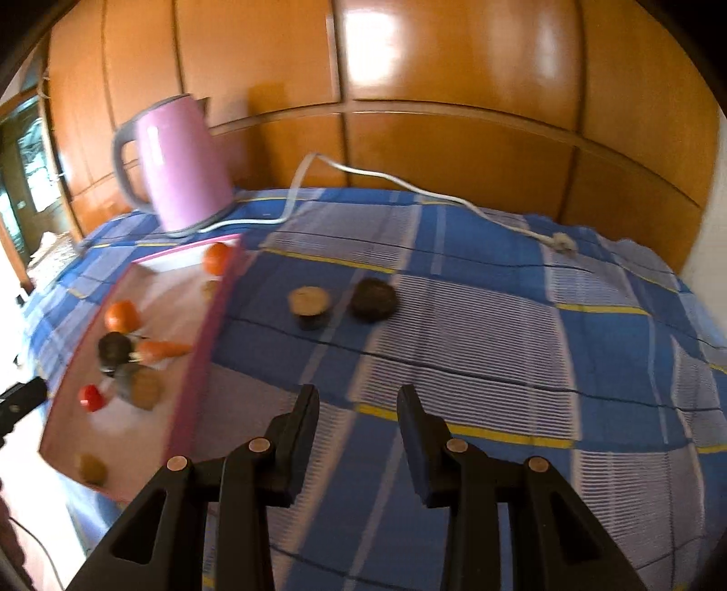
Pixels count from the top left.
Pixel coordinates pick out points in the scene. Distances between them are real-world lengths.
> Distance, the point at column 273, row 488 to the point at column 122, row 288? A rough figure will do.
37 centimeters
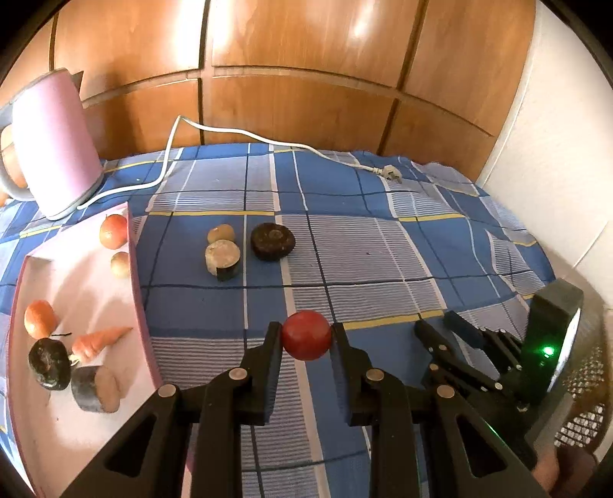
> Distance, the point at column 168, row 167 to the point at column 418, row 365? A rough figure will do.
44 centimeters
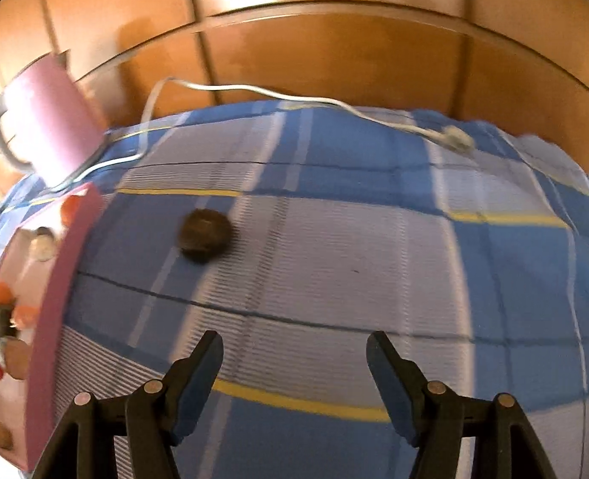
> Distance, the point at column 157, row 321 to the point at column 467, row 116? A rough figure will do.
47 centimeters
